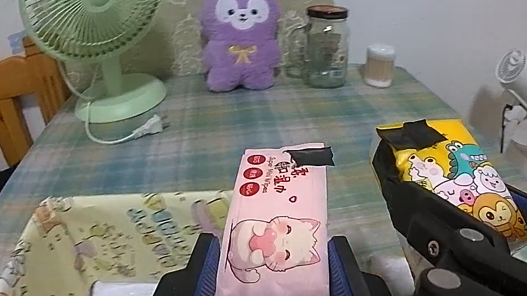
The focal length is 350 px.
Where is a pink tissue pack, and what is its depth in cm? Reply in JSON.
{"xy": [273, 261], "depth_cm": 11.7}
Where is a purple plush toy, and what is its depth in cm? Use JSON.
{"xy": [238, 19], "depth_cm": 54.5}
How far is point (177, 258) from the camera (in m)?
0.240
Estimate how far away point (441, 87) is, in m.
0.777
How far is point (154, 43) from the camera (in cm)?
62.4
